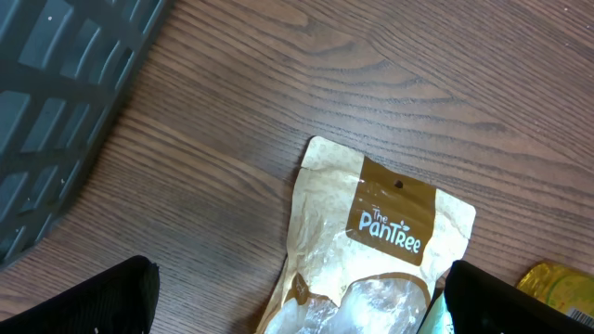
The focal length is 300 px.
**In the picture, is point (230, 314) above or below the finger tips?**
below

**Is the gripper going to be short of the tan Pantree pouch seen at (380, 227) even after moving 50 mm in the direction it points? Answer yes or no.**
yes

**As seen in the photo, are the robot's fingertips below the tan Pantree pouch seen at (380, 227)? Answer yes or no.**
yes

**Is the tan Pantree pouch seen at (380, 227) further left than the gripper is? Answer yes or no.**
no

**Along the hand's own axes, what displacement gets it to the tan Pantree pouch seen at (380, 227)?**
60 mm to the right, 60 mm down, 103 mm forward

